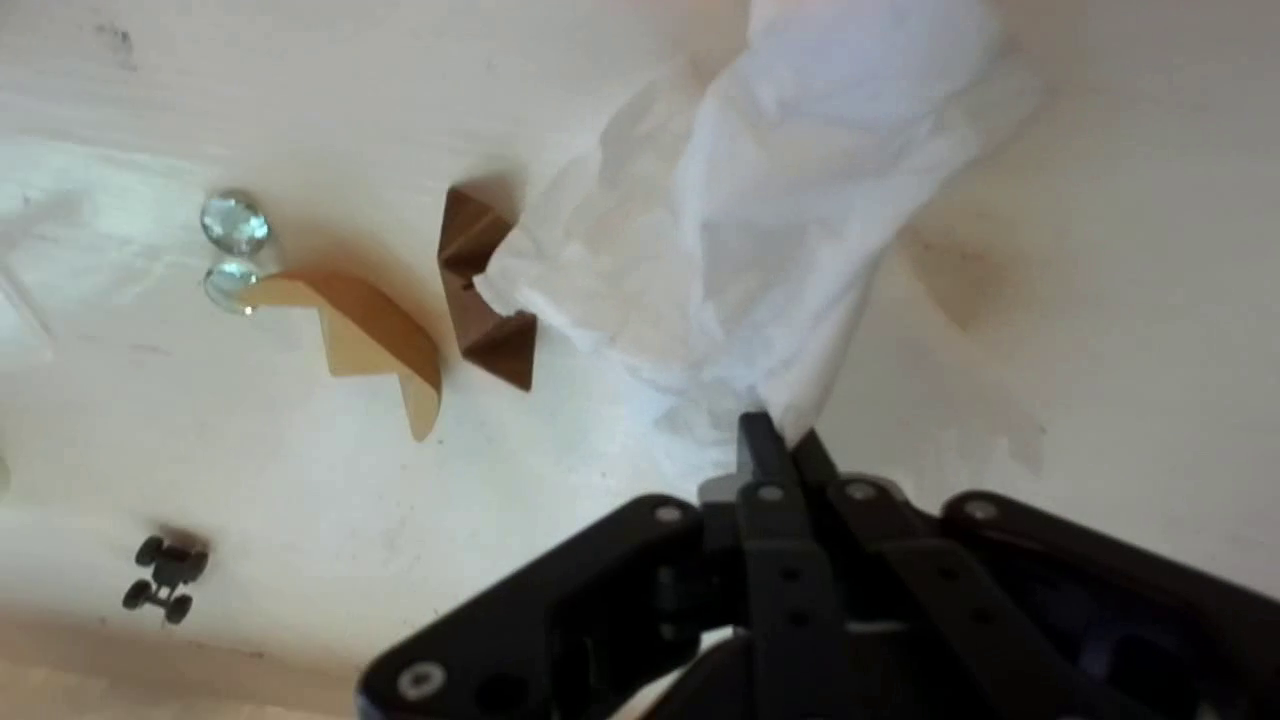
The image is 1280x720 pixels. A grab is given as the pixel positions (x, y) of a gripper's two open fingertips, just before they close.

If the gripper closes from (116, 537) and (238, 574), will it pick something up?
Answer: Yes

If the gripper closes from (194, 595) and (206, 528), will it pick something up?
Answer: No

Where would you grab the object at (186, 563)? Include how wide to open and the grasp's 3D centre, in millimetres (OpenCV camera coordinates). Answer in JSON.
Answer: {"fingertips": [[118, 529], [234, 577]], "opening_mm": 51, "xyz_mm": [-206, 84, 324]}

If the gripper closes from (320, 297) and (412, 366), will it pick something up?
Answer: No

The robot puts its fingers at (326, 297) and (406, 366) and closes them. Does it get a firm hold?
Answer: No

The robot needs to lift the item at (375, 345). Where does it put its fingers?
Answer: [[318, 380], [432, 277]]

